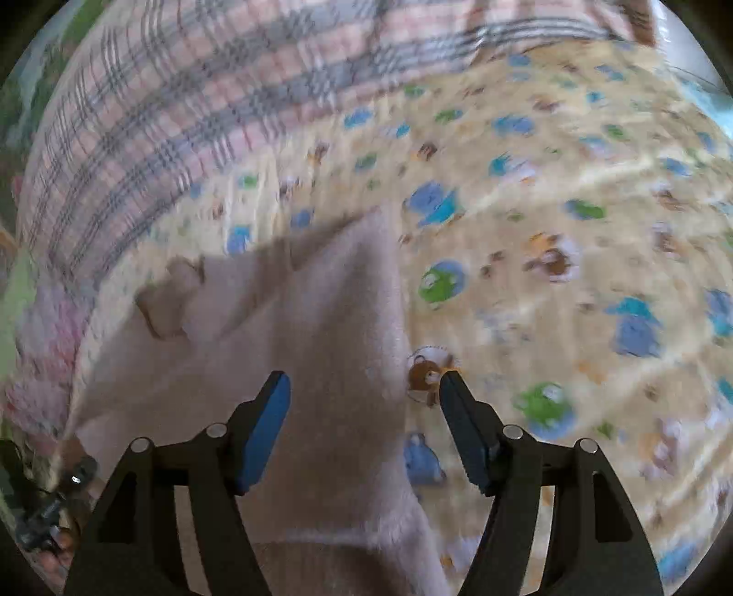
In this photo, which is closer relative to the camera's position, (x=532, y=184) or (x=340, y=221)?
(x=532, y=184)

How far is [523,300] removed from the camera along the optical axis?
4.90 inches

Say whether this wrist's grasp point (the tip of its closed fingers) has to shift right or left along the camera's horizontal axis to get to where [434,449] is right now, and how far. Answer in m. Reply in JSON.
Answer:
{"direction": "right", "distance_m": 0.031}

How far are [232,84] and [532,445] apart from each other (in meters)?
0.398

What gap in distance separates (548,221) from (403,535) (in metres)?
0.176

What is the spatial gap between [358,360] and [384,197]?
0.117m

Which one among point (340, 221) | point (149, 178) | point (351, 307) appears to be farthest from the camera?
point (149, 178)

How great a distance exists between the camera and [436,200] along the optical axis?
6.68 inches

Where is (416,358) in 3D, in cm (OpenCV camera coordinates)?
(2.7, 2.8, 14.1)

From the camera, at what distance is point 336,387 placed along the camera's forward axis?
0.139 metres

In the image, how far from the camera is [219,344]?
0.643 feet

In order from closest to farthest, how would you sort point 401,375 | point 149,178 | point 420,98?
1. point 401,375
2. point 420,98
3. point 149,178

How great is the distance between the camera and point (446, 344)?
13.6 centimetres

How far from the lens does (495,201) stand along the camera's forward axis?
151 mm

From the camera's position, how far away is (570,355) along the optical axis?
0.102 meters

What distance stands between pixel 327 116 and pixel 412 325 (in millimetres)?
269

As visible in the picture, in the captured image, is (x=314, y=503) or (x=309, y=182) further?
(x=309, y=182)

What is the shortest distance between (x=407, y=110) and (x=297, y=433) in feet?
0.947

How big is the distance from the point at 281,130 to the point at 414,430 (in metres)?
0.348

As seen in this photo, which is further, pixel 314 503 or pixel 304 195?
pixel 304 195

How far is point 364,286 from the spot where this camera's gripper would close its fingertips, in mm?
53

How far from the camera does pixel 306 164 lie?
0.861 ft

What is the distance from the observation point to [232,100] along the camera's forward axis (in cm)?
25.0

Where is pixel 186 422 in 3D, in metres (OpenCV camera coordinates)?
(-0.142, 0.096, 0.179)

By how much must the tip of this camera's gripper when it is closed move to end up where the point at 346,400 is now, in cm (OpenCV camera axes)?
(-1.0, 1.2, 0.4)

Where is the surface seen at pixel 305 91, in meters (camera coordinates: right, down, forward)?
(-0.067, -0.243, 0.254)

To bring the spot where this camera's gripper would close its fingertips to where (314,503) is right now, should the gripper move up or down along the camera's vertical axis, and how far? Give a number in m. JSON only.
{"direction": "down", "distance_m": 0.059}
